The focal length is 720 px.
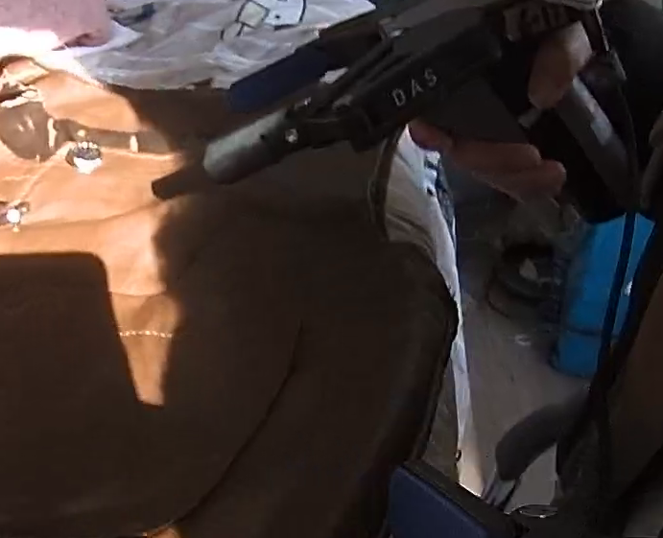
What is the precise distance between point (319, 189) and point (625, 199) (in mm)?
158

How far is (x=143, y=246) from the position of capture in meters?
0.308

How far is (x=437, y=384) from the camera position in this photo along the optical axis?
23.2cm

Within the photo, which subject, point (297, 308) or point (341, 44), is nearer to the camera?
point (297, 308)

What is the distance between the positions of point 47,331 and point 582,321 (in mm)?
1218

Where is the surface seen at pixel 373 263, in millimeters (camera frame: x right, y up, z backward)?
(17, 2, -285)

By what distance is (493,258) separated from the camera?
1.656 m

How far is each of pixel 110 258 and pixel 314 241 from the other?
0.289ft

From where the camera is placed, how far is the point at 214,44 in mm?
639

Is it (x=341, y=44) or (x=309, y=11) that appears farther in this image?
(x=309, y=11)

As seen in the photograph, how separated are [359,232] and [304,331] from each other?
68 millimetres

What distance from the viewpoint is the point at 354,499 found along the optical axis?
187 millimetres

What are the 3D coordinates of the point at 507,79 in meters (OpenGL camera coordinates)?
(0.083, 0.086, -0.316)

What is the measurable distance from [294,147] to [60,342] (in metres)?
0.118

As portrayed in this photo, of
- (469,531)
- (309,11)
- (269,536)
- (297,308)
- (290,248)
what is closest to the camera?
(469,531)

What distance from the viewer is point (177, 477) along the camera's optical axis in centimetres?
19.7

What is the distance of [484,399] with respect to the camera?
135.9 cm

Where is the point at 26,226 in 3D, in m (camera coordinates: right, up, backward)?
(-0.151, 0.022, -0.335)

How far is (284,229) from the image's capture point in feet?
1.028

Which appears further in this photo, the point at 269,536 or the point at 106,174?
the point at 106,174

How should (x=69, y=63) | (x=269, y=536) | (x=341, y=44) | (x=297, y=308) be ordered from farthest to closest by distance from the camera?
1. (x=69, y=63)
2. (x=341, y=44)
3. (x=297, y=308)
4. (x=269, y=536)

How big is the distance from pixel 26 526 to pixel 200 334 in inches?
3.85

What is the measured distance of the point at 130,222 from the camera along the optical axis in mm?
329
